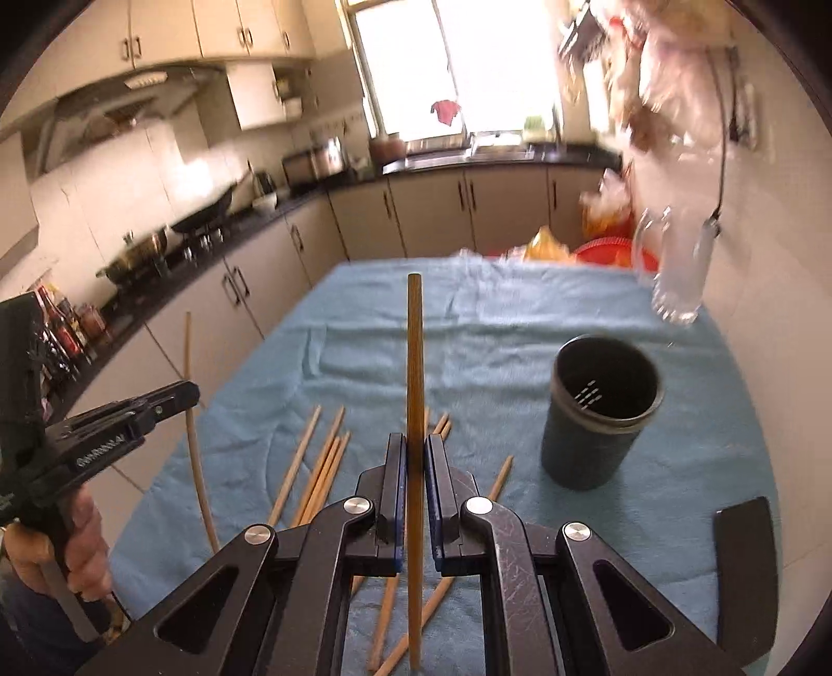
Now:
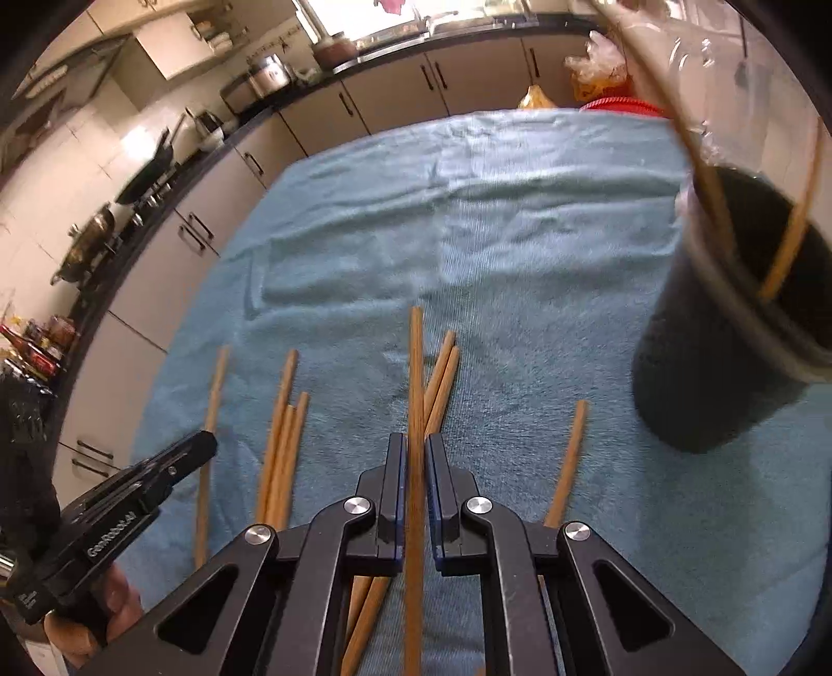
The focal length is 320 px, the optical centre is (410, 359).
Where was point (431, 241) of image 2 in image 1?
[441, 356]
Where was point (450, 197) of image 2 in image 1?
[458, 329]
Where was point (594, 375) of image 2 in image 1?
[519, 444]
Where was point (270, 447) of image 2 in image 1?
[319, 460]
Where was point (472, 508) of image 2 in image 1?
on the gripper
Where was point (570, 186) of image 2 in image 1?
[537, 331]
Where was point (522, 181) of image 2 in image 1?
[505, 325]
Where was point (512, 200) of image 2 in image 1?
[496, 338]
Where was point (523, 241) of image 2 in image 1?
[496, 366]
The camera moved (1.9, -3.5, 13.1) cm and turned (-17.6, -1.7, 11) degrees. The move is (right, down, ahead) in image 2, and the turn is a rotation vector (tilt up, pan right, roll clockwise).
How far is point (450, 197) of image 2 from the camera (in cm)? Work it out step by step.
In image 1: (458, 329)
Lens distortion: too large to triangulate
Estimated depth ≈ 24.0 cm
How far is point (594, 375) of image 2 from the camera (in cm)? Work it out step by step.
In image 1: (519, 444)
Lens distortion: too large to triangulate
Estimated depth ≈ 13.9 cm
